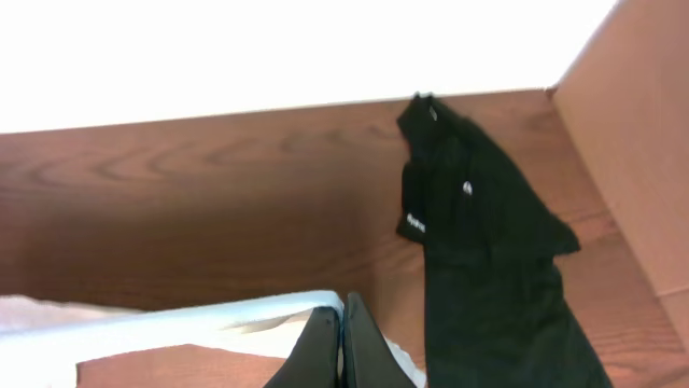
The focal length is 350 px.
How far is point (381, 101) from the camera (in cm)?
70.7
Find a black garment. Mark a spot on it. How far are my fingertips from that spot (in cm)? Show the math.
Where the fingertips would meet: pixel (340, 320), depth ≈ 9.5 cm
Black garment: pixel (506, 338), depth ≈ 48.9 cm
Ahead = object depth − fingertip depth = 48.9 − 9.5 = 39.4 cm
Right of the fingertips ≈ 23.3 cm
Down from the fingertips ≈ 17.2 cm
Distance = √(ahead² + right² + down²) = √(39.4² + 23.3² + 17.2²) = 48.9 cm
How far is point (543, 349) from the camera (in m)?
0.483
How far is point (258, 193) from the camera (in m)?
0.606
